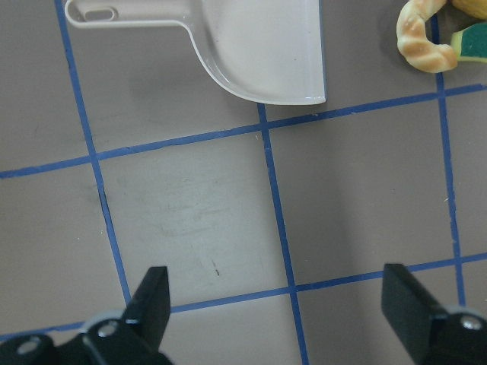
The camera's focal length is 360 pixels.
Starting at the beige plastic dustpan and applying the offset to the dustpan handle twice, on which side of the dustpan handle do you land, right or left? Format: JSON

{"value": "left"}

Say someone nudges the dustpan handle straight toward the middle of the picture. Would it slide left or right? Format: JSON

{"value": "right"}

